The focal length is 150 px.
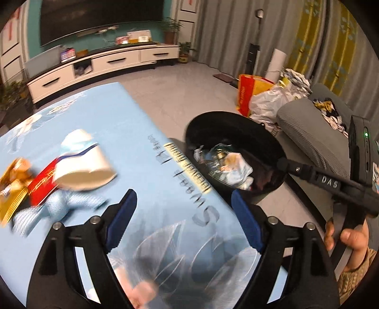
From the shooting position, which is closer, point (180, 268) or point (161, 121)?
point (180, 268)

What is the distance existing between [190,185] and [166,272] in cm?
12.4

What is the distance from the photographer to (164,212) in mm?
177

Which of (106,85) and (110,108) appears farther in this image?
(106,85)

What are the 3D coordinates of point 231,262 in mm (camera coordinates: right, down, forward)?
(60, 137, 137)

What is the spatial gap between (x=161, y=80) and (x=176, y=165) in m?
1.513

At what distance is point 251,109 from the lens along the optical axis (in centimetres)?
92.8

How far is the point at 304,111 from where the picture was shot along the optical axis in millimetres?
580

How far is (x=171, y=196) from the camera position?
0.632 feet

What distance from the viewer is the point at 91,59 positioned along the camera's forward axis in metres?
1.145

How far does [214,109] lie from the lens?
3.854ft

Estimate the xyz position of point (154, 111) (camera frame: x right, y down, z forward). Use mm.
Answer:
(-219, -309, 1054)

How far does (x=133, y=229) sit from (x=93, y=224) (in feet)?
0.351

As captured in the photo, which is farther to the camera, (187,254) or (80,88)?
(80,88)

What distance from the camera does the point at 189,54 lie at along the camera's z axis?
6.967 ft

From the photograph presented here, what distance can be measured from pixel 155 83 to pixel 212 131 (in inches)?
51.31

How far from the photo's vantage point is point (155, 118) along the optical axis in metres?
1.003
